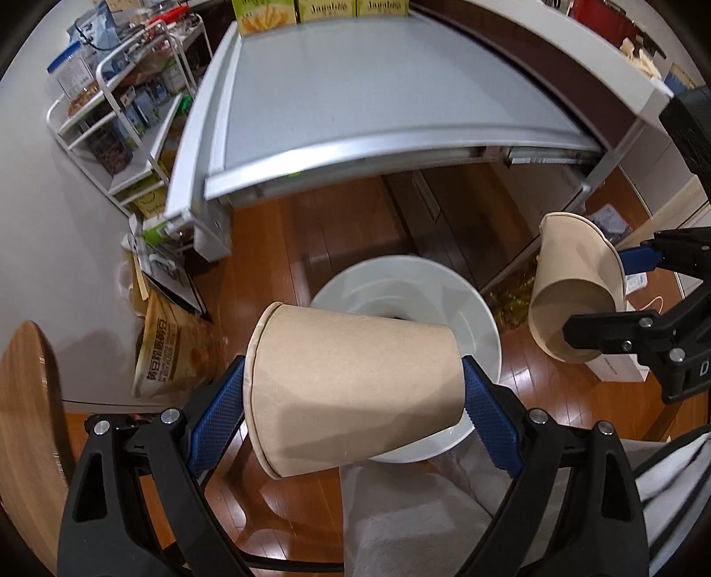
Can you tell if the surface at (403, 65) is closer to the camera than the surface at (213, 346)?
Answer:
yes
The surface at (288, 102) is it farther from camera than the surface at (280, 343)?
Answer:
yes
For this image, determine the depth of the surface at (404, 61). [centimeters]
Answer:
21.5
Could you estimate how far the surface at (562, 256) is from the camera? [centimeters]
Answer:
10.9
